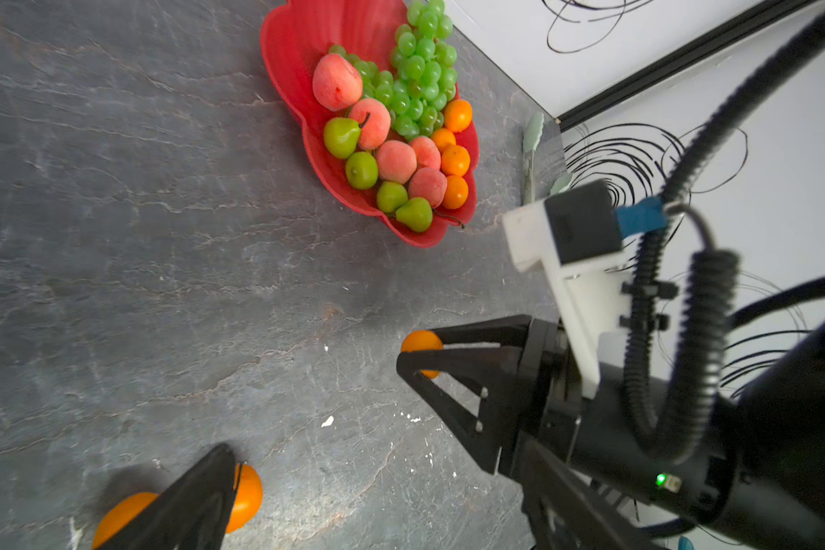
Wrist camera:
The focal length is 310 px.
lateral and vertical end effector move to the red scalloped fruit bowl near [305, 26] - 6.3 cm to the left; 14.9 cm up
gripper advance to level with the red scalloped fruit bowl - 26.2 cm
